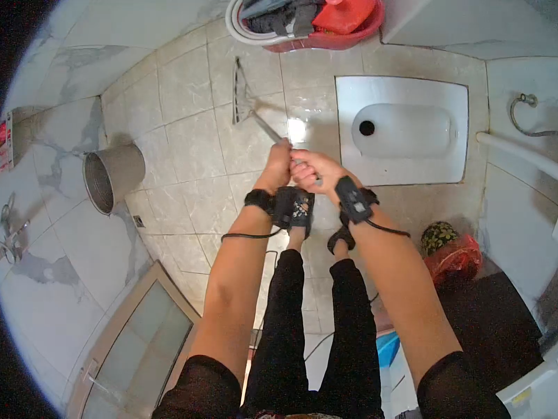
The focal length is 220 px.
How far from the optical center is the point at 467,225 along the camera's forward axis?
724 mm

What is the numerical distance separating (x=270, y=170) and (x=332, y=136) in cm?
43.9

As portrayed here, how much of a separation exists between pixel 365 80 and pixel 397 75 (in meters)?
0.130

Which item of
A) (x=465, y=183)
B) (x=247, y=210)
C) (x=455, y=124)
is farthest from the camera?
(x=465, y=183)

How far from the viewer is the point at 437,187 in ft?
2.374

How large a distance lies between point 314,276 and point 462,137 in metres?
0.984

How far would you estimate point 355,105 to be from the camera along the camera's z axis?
0.695 metres

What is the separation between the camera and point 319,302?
1154 mm

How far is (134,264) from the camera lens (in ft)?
3.731

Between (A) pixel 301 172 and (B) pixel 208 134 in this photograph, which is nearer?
(A) pixel 301 172

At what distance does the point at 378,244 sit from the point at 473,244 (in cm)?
67.5

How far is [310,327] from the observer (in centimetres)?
133.6

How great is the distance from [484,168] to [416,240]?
1.587 ft

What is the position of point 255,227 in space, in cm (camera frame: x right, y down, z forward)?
(-4.1, 3.0, 36.6)

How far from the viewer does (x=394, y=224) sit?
844 millimetres

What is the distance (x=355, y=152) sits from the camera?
77.3 cm

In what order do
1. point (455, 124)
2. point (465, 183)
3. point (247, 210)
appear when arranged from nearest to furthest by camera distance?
point (247, 210) → point (455, 124) → point (465, 183)

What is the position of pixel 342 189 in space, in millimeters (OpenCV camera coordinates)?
(95, -30, 315)

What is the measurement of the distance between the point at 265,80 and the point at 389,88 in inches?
18.28

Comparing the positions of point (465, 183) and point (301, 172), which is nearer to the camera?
point (301, 172)

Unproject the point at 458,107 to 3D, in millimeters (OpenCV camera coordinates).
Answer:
(689, -413, 555)

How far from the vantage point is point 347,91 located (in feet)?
2.195

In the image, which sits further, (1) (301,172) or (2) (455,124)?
(2) (455,124)
